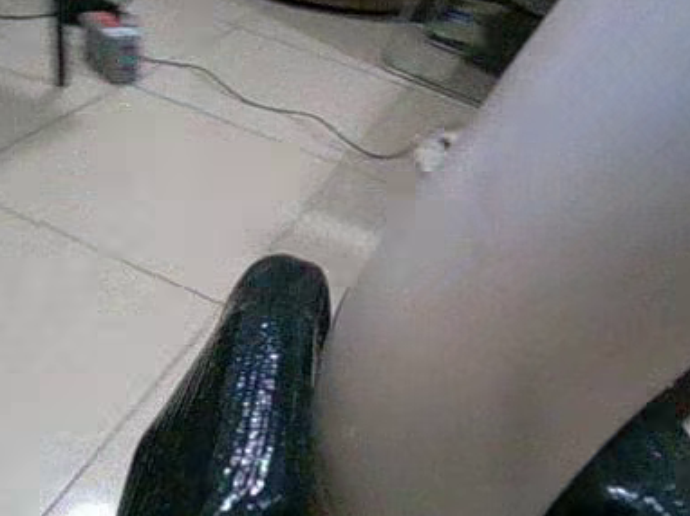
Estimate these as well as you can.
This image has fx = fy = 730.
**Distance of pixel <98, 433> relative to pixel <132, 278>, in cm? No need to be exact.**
26cm

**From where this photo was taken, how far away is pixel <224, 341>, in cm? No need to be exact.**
7cm

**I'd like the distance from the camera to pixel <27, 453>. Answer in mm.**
806mm

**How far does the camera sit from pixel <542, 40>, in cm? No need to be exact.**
6cm

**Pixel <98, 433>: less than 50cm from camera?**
no

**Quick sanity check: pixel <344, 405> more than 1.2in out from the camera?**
yes

